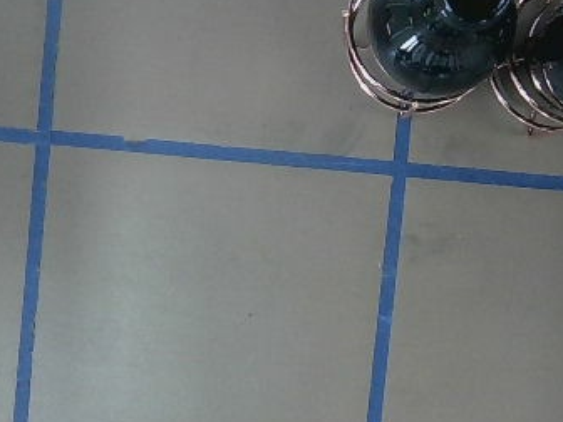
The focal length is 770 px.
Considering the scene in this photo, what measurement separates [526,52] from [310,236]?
0.627ft

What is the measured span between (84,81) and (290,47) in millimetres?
142

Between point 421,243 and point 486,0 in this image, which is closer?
point 486,0

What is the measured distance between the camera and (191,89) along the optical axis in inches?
21.03

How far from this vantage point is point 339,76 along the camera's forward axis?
0.525 meters

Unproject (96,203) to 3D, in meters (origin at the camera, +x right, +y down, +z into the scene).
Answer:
(-0.126, -0.005, 0.544)

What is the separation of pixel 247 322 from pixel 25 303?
0.503 ft

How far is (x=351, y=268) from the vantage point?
529mm

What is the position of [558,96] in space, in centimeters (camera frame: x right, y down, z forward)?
(13.7, -5.7, 37.4)

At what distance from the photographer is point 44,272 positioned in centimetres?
55.0

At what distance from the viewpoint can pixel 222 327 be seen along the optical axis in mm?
539

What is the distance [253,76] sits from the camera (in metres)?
0.530

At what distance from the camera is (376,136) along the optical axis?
1.718ft

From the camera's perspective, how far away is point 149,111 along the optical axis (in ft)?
1.764

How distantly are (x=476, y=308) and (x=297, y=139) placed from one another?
16.9cm

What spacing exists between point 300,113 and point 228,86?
0.052m

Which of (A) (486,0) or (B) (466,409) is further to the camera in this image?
(B) (466,409)

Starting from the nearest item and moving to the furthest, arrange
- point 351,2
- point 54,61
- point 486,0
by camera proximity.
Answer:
point 486,0 → point 351,2 → point 54,61

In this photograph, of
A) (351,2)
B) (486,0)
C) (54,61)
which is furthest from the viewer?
(54,61)

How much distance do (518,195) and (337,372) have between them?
174 mm

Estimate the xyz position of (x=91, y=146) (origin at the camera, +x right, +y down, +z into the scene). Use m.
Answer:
(-0.129, -0.044, 0.543)

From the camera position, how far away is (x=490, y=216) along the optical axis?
0.519 metres

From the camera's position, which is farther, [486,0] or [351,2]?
[351,2]
